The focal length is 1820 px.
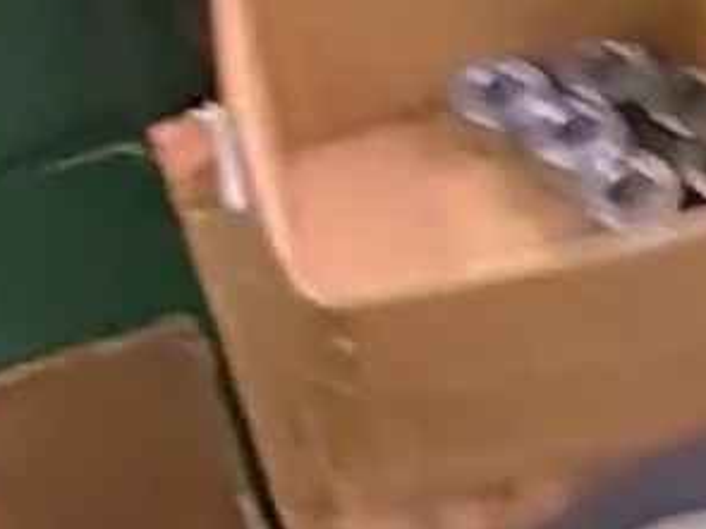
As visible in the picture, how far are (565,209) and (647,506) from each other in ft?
2.105

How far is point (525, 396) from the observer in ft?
3.047

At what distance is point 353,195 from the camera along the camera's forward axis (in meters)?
1.218

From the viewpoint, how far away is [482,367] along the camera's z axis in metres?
0.905

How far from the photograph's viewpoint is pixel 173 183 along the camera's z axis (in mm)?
1216

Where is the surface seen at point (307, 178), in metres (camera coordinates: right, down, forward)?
(-0.030, -0.058, 1.233)

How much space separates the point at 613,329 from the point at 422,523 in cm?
17.4

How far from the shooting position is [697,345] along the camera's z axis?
919 mm

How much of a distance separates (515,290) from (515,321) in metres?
0.022

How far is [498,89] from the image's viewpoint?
114.2 cm

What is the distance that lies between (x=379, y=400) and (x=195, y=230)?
0.334m

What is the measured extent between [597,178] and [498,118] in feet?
0.251

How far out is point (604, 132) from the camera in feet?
3.651

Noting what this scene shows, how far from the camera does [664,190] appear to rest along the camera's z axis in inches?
42.73

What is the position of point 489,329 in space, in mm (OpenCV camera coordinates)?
(66, 31, 882)

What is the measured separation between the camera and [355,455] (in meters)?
0.941

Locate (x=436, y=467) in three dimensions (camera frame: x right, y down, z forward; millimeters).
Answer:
(44, 107, 962)
